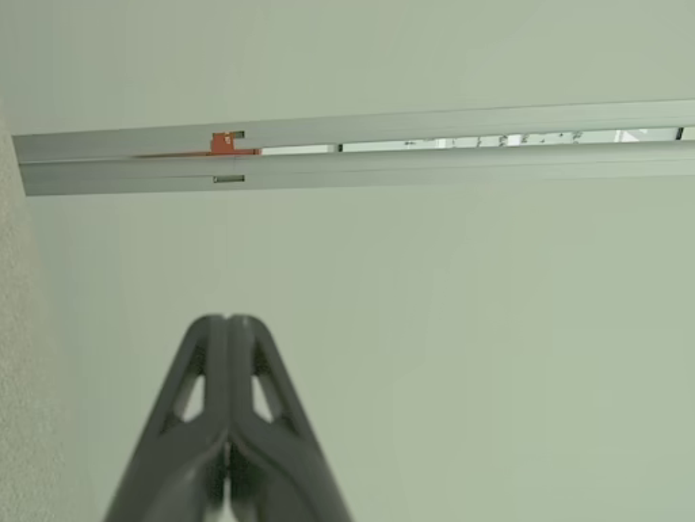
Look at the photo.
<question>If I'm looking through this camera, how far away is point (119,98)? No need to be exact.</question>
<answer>68 centimetres</answer>
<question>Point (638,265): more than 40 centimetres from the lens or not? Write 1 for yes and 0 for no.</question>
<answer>1</answer>
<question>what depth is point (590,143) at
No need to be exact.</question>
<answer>83 centimetres</answer>
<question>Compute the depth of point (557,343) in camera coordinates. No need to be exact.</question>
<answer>96 centimetres</answer>
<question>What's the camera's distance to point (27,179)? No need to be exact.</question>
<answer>70 centimetres</answer>
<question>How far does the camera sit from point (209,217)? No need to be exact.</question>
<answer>77 centimetres</answer>
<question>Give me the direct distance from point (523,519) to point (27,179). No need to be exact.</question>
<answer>91 centimetres</answer>
